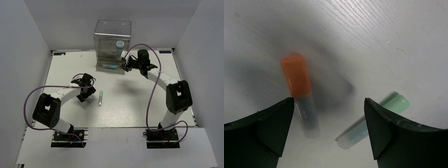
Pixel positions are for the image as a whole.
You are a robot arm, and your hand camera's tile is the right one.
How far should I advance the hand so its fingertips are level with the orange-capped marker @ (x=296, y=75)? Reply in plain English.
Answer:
The forward offset of the orange-capped marker @ (x=296, y=75) from the gripper's fingertips along the tool axis is 1.5 centimeters.
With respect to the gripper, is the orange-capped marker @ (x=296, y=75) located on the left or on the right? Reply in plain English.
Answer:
From the hand's current position, the orange-capped marker @ (x=296, y=75) is to the left.
